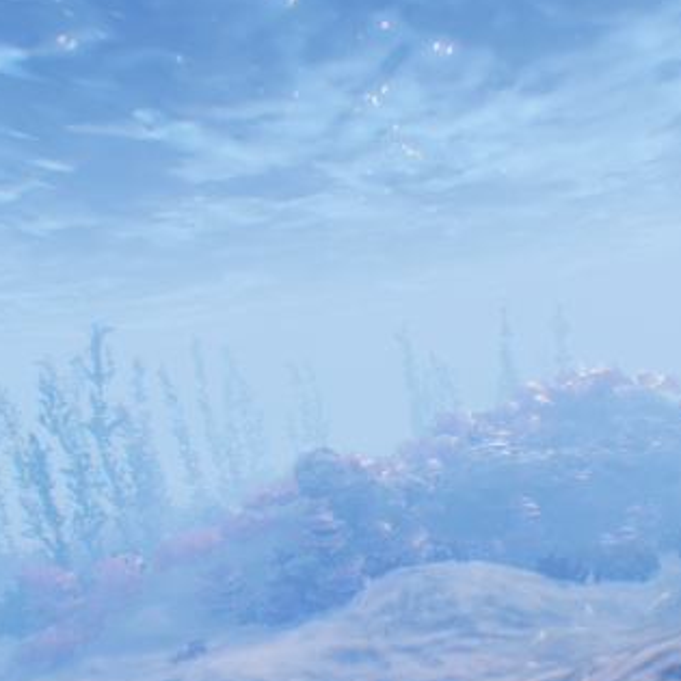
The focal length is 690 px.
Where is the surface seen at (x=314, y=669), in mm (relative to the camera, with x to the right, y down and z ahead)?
(-436, 5564, 10873)

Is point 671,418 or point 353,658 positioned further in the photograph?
point 671,418

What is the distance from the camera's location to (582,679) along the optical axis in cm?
675

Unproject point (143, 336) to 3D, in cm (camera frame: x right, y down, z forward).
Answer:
(-1905, 25, 6967)

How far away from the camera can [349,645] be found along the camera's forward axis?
11.5 meters

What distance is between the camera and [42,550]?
2382 cm

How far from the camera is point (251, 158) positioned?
75.7 feet

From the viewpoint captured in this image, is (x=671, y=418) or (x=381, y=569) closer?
(x=381, y=569)

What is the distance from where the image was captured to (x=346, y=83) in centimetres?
1858

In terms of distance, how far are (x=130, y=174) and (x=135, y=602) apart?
1292 cm

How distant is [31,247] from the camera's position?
29.7 metres

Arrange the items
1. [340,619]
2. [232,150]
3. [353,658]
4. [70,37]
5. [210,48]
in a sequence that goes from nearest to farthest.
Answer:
[353,658] → [340,619] → [70,37] → [210,48] → [232,150]

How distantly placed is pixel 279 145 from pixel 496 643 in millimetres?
16315

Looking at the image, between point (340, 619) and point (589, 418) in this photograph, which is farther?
point (589, 418)

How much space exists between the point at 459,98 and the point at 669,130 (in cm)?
1085

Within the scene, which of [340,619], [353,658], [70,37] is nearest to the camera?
[353,658]

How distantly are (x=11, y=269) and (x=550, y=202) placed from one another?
84.6 feet

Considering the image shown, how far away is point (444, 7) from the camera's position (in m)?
15.7

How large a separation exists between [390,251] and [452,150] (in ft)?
60.0

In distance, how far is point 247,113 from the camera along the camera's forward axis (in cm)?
1952

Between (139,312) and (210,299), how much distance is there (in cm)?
559

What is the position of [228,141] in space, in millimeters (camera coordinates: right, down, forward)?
(-3135, -5373, 21294)

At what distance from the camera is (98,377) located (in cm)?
2378
